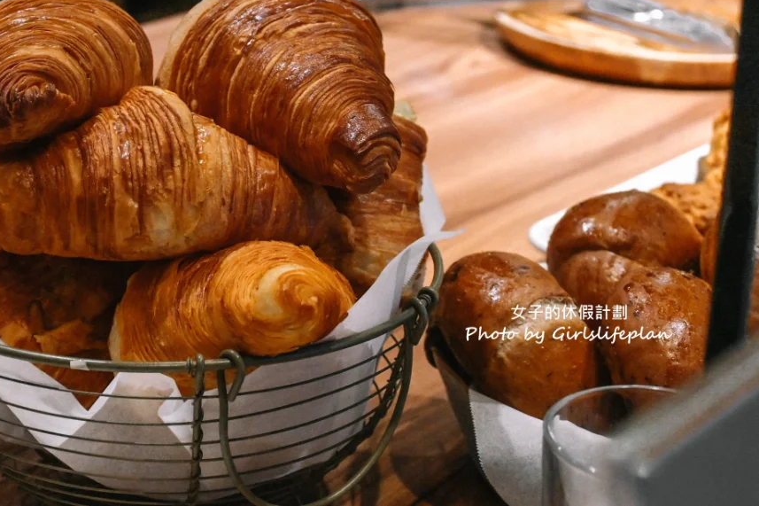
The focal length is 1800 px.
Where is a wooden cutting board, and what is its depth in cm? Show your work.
Location: (624, 48)
Edges: (506, 41), (738, 25)
Size in pixels = √((738 - 506)² + (41 - 25)²) = 233 px
Physical size ≈ 17.1 cm
Depth = focal length · physical size / size in pixels = 1800 · 17.1 / 233 = 132.1 cm
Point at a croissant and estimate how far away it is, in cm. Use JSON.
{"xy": [137, 190], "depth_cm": 68.0}
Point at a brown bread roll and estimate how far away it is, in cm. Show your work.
Location: (514, 335)
Edges: (453, 264), (569, 393)
Size in pixels = √((569 - 453)² + (393 - 264)²) = 173 px
Physical size ≈ 7.0 cm
Depth = focal length · physical size / size in pixels = 1800 · 7.0 / 173 = 72.8 cm
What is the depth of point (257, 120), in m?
0.716
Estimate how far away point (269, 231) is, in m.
0.697
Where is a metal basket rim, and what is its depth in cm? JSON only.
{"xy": [198, 362], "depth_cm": 64.9}
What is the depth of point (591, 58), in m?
1.296
